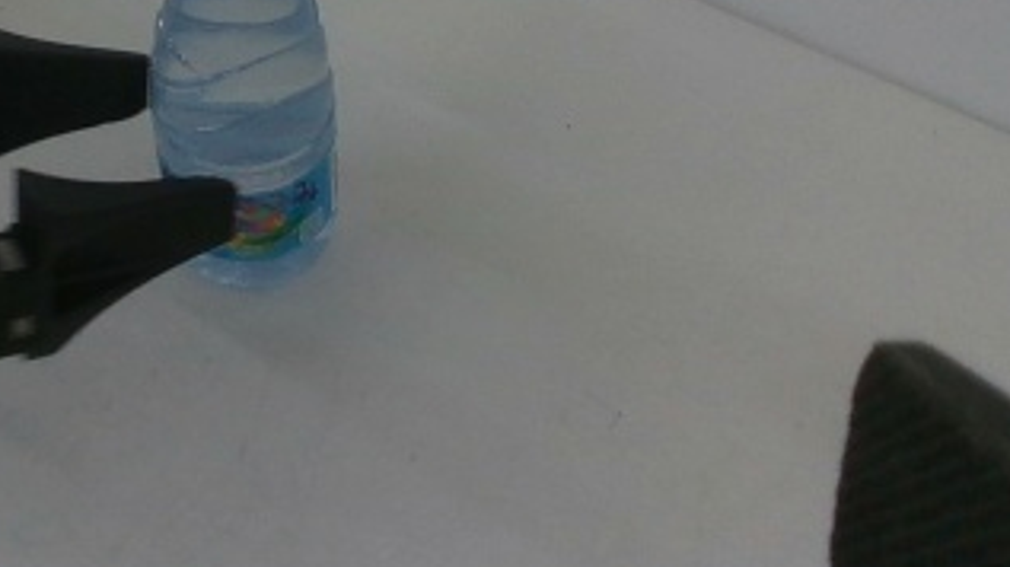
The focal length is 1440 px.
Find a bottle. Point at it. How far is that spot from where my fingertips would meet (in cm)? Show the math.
Where the fingertips would meet: pixel (392, 462), depth ≈ 11.9 cm
Bottle: pixel (243, 68), depth ≈ 46.6 cm
Forward = object depth - fingertip depth = 46.6 - 11.9 = 34.7 cm
Right of the fingertips ≈ -2.7 cm
Down from the fingertips ≈ -3.4 cm
Distance = √(forward² + right² + down²) = √(34.7² + (-2.7)² + (-3.4)²) = 35.0 cm
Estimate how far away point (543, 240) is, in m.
0.563
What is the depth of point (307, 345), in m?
0.526
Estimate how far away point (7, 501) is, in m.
0.479
